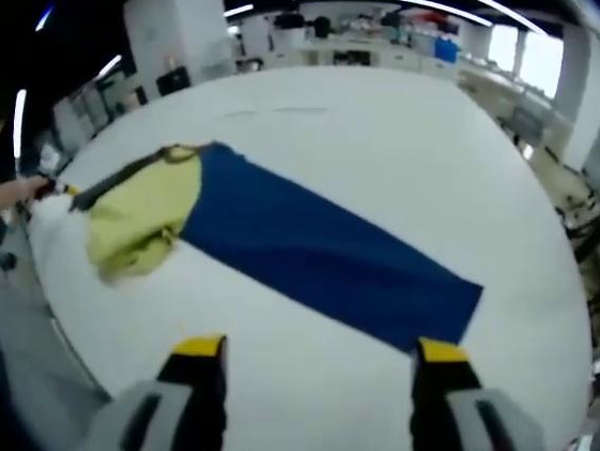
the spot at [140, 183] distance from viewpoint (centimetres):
35.4
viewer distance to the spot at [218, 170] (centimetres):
31.7
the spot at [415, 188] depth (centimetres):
25.0
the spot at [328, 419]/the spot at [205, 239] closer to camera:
spot at [328, 419]
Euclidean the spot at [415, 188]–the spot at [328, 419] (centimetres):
26.1
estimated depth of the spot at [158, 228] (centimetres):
23.8
